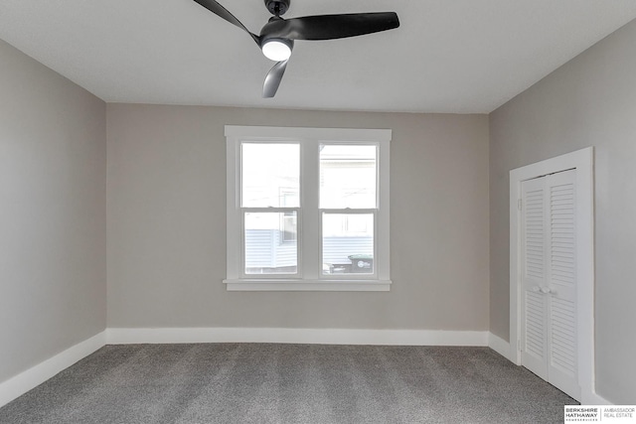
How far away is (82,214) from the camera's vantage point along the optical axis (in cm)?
349

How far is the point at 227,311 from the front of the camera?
392 cm

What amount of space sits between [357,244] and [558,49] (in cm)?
249

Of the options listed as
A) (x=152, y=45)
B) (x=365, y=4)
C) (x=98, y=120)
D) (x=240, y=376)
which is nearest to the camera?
(x=365, y=4)

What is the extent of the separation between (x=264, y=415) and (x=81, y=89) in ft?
11.1

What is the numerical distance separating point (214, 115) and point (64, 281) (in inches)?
85.1

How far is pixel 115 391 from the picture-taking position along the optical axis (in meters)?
2.80

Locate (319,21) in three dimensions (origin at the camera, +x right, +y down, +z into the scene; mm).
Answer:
(8, -989, 1854)

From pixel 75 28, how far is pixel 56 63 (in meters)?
0.74

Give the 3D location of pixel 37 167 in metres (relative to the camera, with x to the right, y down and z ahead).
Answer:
(-2.29, -0.36, 2.92)

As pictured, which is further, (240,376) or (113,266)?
(113,266)

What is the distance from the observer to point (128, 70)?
9.94 ft

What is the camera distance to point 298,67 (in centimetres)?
294

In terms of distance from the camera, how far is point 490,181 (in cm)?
400

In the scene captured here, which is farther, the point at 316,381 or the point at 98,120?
the point at 98,120

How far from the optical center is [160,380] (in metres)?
2.98

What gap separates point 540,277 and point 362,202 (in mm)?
1845

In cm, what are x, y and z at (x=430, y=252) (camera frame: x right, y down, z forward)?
(126, 46, 401)

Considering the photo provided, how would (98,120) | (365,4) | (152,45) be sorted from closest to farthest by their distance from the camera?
(365,4) < (152,45) < (98,120)

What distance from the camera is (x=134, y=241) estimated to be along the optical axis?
12.7 feet

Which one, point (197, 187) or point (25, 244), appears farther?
point (197, 187)

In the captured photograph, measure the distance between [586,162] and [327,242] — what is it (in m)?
2.43

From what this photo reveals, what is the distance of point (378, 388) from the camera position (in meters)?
2.86
